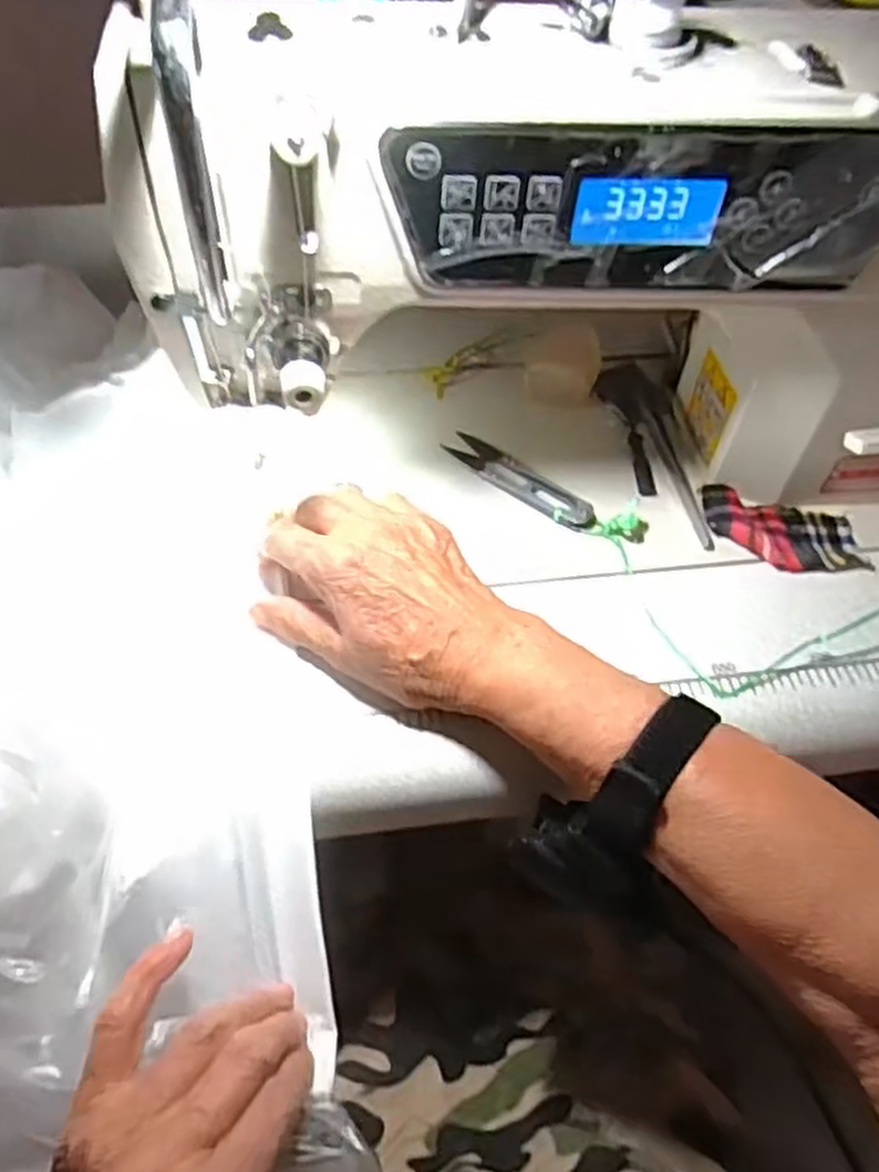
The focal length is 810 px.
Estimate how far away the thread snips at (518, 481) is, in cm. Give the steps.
Opposite edges: (443, 444), (584, 530)
True span ≈ 9.4 cm
Span in pixels = √((584 - 443)² + (530 - 444)²) = 165 px
Depth = focal length · true span / span in pixels = 810 · 9.4 / 165 = 46.1 cm
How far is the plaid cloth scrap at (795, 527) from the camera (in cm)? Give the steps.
Opposite edges: (705, 518), (870, 562)
True span ≈ 9.4 cm
Span in pixels = √((870 - 705)² + (562 - 518)²) = 171 px
Depth = focal length · true span / span in pixels = 810 · 9.4 / 171 = 44.5 cm
